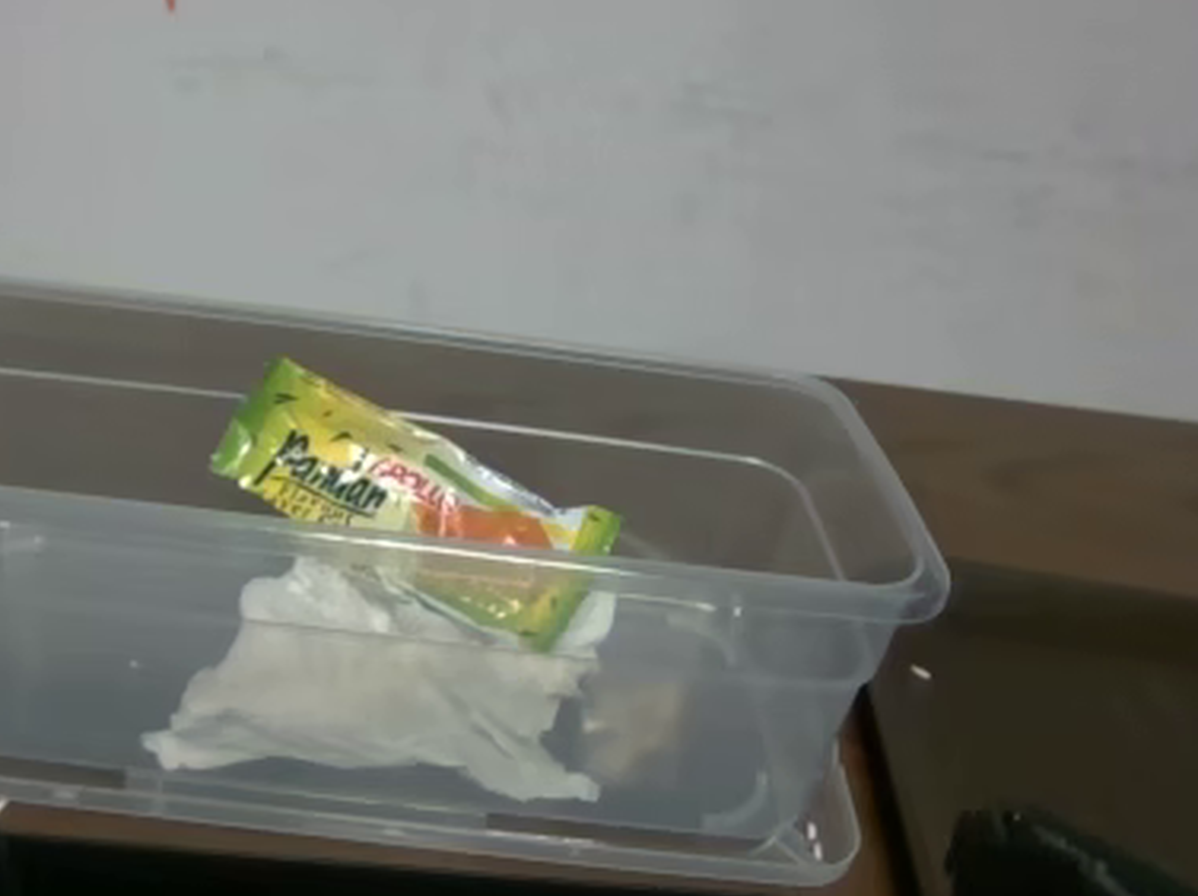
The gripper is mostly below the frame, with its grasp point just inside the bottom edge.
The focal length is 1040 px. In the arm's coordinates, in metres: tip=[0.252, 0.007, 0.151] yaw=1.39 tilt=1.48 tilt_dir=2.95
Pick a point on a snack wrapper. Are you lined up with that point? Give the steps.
Snack wrapper: at (344, 465)
Spot straight below the gripper: below the image
Gap right in the image ≈ -0.032 m
Gap up in the image ≈ 0.239 m
Image right, in the arm's axes = (cos(yaw), sin(yaw)) = (cos(1.39), sin(1.39)) = (0.180, 0.984)
Image up, in the arm's axes = (-sin(yaw), cos(yaw)) = (-0.984, 0.180)
Move = gap right * image right + gap up * image up = -0.032 * (0.180, 0.984) + 0.239 * (-0.984, 0.180) = (-0.241, 0.012) m
Target = tip + move = (0.252, 0.007) + (-0.241, 0.012) = (0.011, 0.019) m
Length of the move = sqrt((-0.241)^2 + 0.012^2) = 0.241 m
Lined up (within 0.02 m)? 0.241 >= 0.02, so no
